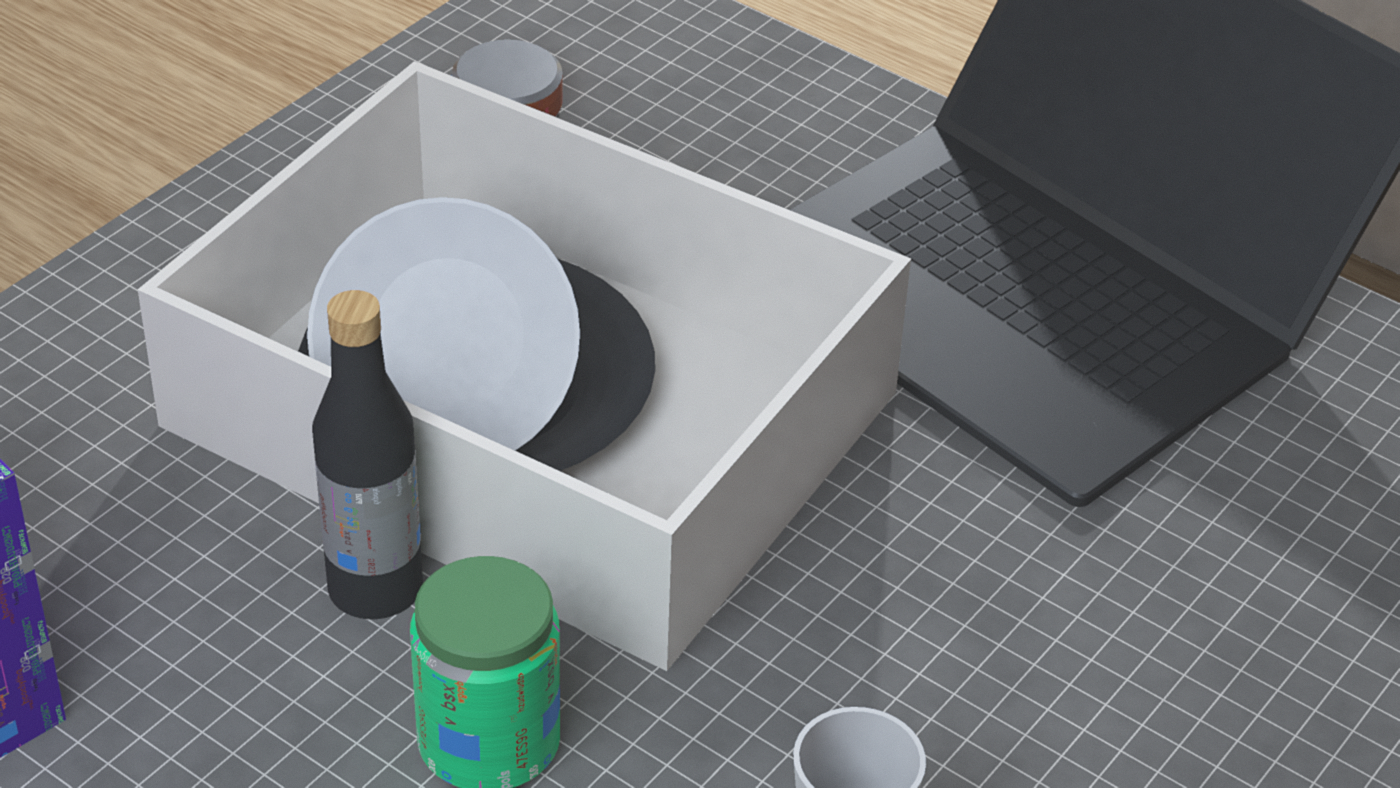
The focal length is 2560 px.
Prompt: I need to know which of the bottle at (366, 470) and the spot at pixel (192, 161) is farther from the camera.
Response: the spot at pixel (192, 161)

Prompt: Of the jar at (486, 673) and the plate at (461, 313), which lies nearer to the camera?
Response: the jar

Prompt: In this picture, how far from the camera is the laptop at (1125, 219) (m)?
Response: 1.87 m

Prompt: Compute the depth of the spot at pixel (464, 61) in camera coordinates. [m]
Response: 1.97 m

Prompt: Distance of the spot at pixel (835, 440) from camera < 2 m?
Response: yes

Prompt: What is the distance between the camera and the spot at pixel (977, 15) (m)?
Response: 3.20 m

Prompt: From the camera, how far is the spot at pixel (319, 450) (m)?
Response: 1.51 m

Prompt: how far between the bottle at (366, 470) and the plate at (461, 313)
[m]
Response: 0.21 m

